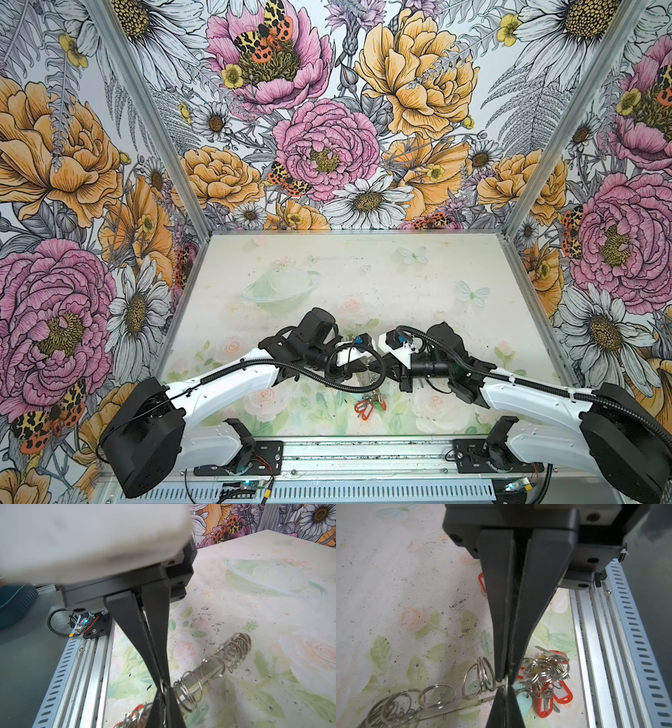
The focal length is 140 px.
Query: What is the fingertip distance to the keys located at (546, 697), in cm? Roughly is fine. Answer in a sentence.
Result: It measures 12 cm.
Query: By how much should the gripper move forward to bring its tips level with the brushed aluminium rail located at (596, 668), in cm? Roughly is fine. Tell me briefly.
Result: 10 cm.
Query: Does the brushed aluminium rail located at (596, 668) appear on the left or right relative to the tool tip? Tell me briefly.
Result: Looks like right.
